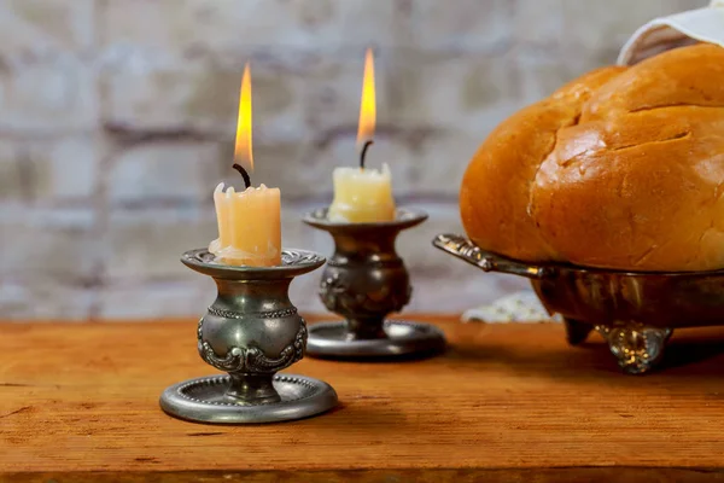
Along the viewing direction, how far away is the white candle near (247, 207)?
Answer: around 57.9 centimetres
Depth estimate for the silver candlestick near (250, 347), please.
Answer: around 58.1 centimetres
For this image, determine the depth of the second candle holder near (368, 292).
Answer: around 68.5 centimetres
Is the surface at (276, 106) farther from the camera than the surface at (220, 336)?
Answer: yep
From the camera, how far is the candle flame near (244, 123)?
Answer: around 60.4 centimetres
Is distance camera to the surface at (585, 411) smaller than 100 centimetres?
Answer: yep
